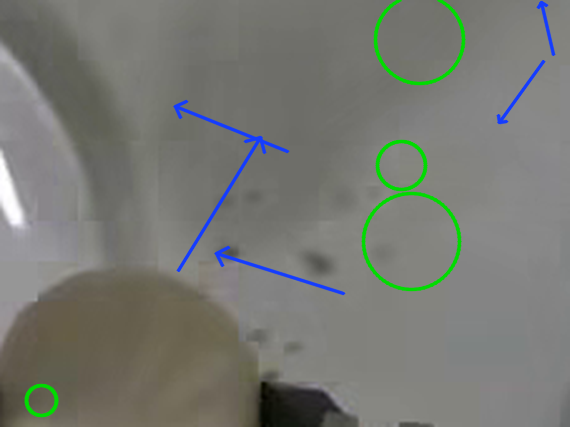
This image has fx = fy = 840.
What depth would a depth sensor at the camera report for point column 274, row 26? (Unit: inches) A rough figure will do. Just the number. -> 14
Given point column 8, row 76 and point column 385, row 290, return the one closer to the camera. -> point column 8, row 76
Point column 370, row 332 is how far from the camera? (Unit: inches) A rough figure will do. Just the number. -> 16
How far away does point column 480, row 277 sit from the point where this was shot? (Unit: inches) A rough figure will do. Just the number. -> 16
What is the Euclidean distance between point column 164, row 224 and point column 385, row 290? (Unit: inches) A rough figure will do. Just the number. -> 4
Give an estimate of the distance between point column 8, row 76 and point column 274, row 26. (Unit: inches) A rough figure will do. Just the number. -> 5
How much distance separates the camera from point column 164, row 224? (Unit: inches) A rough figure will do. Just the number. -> 14
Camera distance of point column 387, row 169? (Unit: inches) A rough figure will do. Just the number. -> 15
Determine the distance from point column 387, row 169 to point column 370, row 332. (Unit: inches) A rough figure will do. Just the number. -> 3
